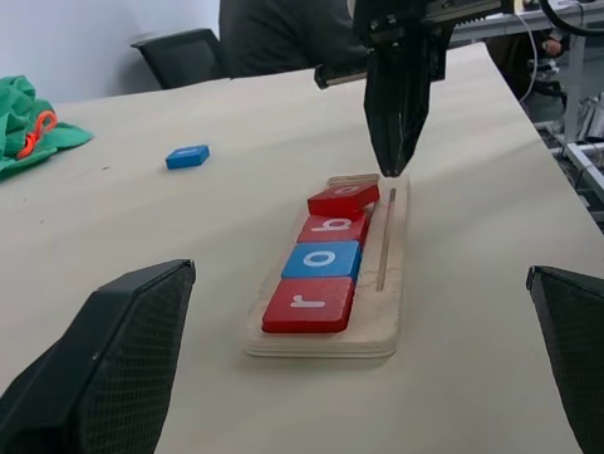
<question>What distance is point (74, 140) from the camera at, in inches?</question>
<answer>21.4 in, roughly.</answer>
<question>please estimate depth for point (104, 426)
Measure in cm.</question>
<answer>About 6.3 cm from the camera.</answer>
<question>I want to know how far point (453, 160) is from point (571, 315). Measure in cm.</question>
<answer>24.9 cm or so.</answer>
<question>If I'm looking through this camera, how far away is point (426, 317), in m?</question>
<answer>About 0.186 m.</answer>
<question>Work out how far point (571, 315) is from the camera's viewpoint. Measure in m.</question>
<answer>Roughly 0.083 m from the viewpoint.</answer>
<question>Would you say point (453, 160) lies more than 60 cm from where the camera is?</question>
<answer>no</answer>
